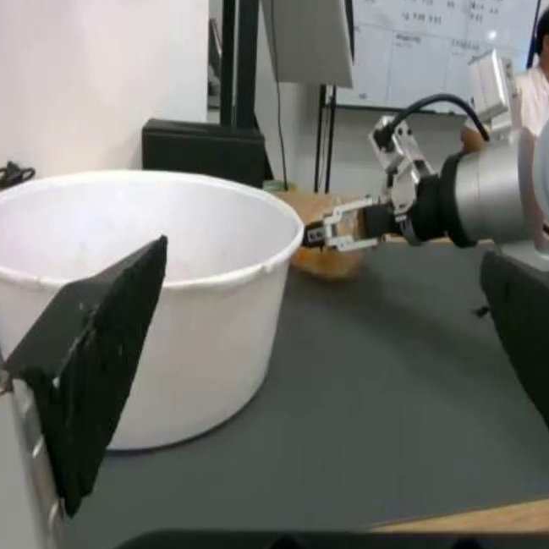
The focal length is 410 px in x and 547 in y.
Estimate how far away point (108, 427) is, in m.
0.10
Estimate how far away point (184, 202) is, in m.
0.42
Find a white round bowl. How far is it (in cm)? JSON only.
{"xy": [41, 235], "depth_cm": 33.7}
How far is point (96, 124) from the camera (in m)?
0.76
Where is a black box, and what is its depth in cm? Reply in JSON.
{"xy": [207, 149], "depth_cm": 68.6}
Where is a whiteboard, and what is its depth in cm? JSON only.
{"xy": [427, 13], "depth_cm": 284.9}
